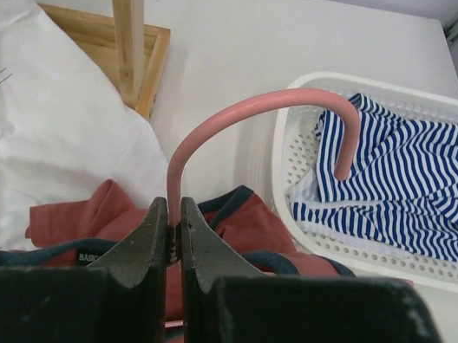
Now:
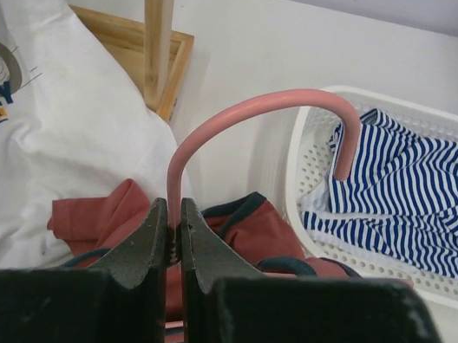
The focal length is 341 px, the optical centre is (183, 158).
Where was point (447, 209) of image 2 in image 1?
[436, 191]
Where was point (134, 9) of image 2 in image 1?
[107, 6]
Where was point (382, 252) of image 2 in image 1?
[375, 239]
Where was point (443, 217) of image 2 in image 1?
[433, 200]
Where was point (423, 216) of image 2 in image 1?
[413, 200]
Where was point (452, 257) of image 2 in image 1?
[444, 239]
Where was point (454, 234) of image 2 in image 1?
[445, 216]
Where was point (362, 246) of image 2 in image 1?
[353, 234]
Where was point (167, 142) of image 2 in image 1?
[148, 140]
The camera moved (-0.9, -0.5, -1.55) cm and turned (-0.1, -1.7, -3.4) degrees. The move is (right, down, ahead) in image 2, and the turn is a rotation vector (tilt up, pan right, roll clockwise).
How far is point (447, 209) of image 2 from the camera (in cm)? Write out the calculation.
In image 1: (436, 191)
Lens distortion: small
Corrected for the turn = (436, 191) rotated by (0.1, 1.7, 3.4) degrees = (450, 207)
Parallax in x = 450 − 447 = 3 px, too small to triangulate
Depth by eye ≈ 43.5 cm
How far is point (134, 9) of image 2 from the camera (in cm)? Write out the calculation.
In image 1: (107, 6)
Lens distortion: small
Corrected for the turn = (107, 6) rotated by (0.1, 1.7, 3.4) degrees = (127, 2)
Parallax in x = 127 − 134 = -7 px, too small to triangulate
Depth by eye ≈ 58.0 cm
